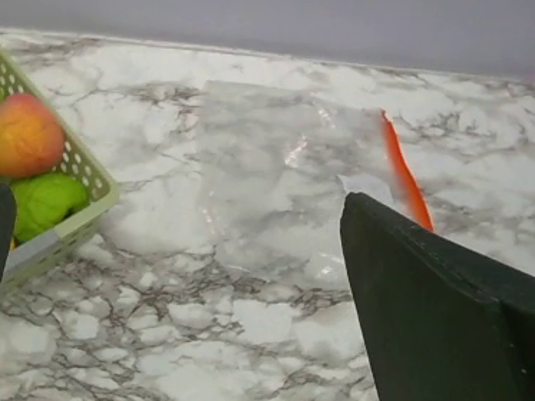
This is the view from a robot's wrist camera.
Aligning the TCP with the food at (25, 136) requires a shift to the left.
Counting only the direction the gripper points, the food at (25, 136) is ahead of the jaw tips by 19.7 cm.
